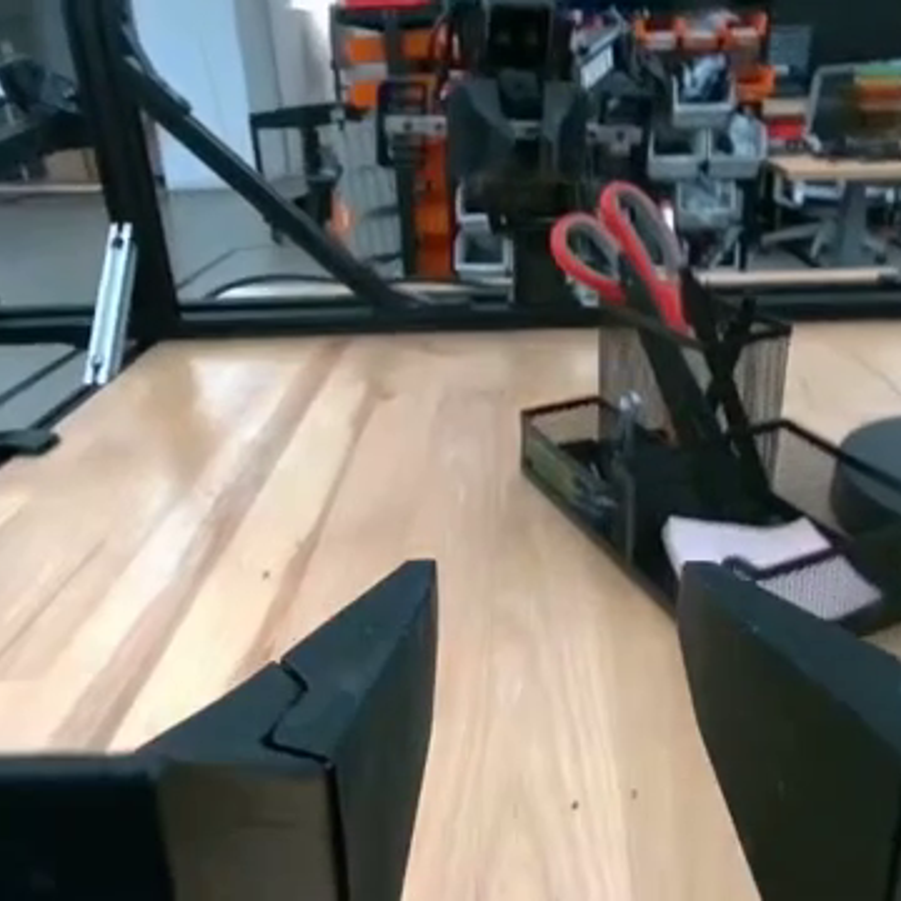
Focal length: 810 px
Q: In the image from the wrist camera, what shift lines the gripper up on the red-handled scissors at [631, 249] (cm)?
A: 7.3 centimetres to the right / 0.4 centimetres up
Q: Robot, how far forward along the gripper's axis is the red-handled scissors at [631, 249] from your fingertips (cm)?
A: around 36.1 centimetres
Q: If I wanted my jaws lined up with the organizer at [727, 504], how far would I slide sideways (cm)?
A: 11.4 centimetres to the right
